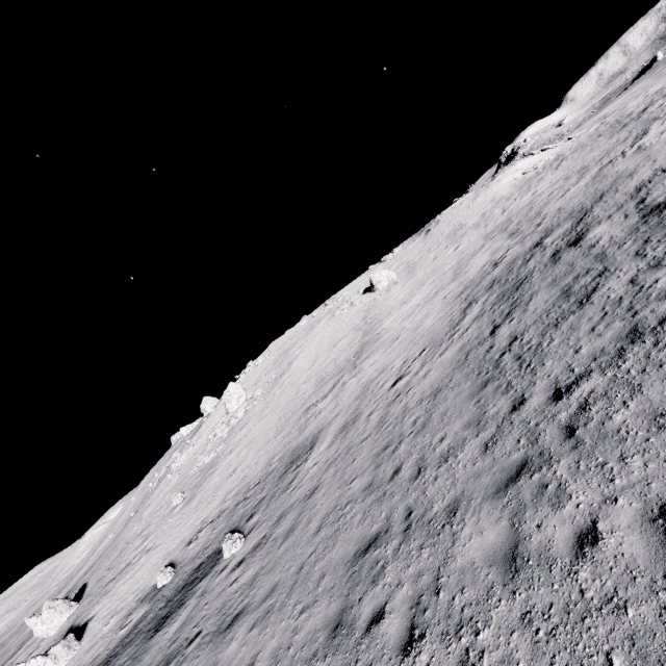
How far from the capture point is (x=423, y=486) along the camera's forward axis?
872 cm

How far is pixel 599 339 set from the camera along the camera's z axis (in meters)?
8.24

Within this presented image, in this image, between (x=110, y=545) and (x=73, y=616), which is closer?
(x=73, y=616)

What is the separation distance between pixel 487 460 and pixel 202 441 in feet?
134

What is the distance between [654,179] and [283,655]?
21.1 meters

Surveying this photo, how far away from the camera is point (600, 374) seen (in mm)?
7285

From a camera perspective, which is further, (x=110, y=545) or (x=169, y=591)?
(x=110, y=545)

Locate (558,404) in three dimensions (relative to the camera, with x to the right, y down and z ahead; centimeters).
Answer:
(507, 160, 750)

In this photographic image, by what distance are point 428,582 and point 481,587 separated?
116cm

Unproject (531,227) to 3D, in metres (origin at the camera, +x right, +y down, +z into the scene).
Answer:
(13.36, -7.12, 22.44)

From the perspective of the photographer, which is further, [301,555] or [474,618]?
[301,555]

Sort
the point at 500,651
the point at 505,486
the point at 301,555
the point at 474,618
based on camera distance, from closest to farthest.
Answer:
the point at 500,651 < the point at 474,618 < the point at 505,486 < the point at 301,555

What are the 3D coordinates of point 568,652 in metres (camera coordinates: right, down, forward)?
(2.82, 3.83, 3.98)

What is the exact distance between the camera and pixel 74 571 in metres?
57.2

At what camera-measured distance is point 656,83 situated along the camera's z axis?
38.2 m

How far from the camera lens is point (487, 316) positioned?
15273mm

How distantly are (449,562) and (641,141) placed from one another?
27.0m

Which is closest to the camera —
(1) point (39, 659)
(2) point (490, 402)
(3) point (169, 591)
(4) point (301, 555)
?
(2) point (490, 402)

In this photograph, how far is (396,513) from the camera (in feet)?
28.2

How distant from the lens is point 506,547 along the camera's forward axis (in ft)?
18.5

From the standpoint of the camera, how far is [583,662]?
3826mm

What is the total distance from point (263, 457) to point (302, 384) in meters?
9.44

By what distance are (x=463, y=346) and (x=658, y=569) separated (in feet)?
35.9
